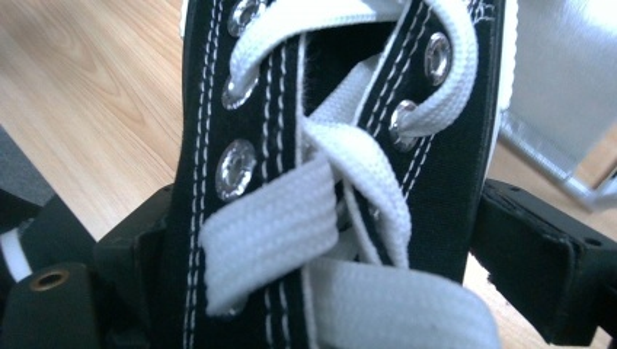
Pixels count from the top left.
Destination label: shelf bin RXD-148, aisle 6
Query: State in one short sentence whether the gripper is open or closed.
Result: The gripper is partly open, with its fingers apart on either side of the shoe.
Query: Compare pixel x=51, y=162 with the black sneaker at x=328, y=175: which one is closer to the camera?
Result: black sneaker at x=328, y=175
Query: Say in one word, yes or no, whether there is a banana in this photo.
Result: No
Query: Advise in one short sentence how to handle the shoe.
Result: Grip it gently by its sides and keep the loose laces from snagging.
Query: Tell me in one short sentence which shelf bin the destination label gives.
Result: The label gives shelf bin RXD-148.
